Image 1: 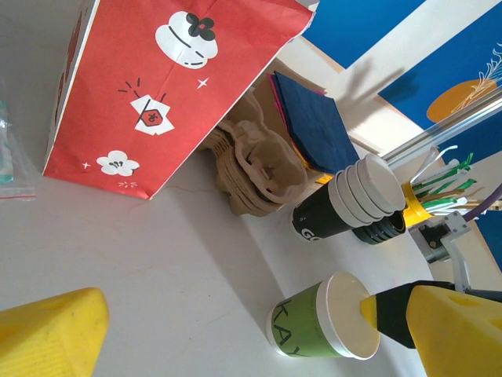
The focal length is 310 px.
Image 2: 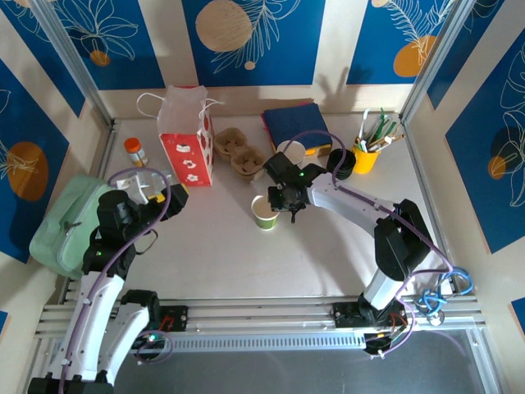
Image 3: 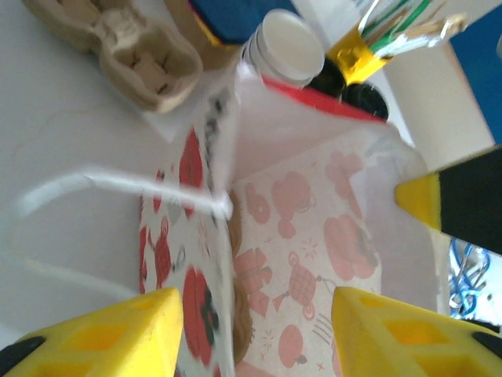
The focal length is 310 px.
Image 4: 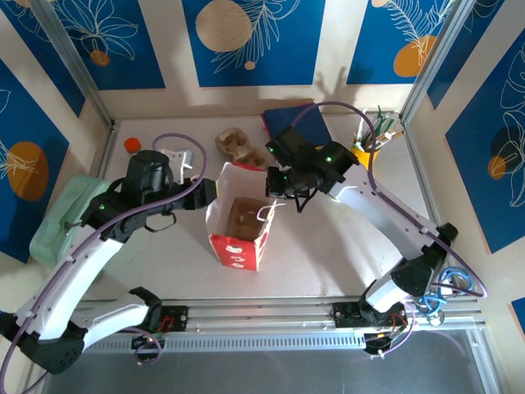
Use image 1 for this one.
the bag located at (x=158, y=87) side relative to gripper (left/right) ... Left.
